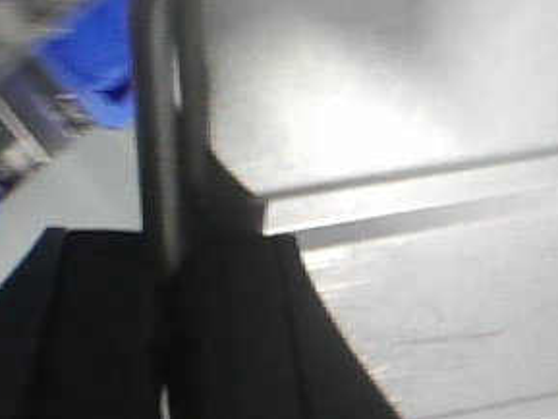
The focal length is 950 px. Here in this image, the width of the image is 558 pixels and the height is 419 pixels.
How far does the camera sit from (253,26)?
4.60 inches

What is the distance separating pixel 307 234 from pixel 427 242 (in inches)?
0.70

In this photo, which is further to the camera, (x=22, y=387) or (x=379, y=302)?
(x=379, y=302)

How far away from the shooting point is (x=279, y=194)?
13.1 centimetres

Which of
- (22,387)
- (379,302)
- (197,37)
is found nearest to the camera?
(22,387)

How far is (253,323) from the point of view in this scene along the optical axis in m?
0.093

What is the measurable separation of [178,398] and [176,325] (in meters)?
0.013

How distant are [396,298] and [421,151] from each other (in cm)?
3.0

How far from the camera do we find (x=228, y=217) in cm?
12.1

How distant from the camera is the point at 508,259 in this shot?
0.491 ft

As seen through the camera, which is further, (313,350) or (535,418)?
(535,418)

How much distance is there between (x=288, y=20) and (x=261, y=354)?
0.047 m

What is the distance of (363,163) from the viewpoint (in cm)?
13.2

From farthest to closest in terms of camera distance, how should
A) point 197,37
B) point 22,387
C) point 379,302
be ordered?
point 379,302
point 197,37
point 22,387

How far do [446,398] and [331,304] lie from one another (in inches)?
1.28

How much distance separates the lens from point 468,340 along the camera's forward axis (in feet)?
0.532

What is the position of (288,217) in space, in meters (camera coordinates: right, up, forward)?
(0.001, -0.001, 0.134)

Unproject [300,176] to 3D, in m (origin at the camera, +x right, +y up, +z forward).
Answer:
(0.003, 0.004, 0.130)

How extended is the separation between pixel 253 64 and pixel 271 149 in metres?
0.013

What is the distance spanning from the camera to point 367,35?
0.401 ft

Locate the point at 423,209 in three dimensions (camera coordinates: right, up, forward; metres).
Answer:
(0.020, 0.000, 0.139)

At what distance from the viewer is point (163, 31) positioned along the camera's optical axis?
0.111m
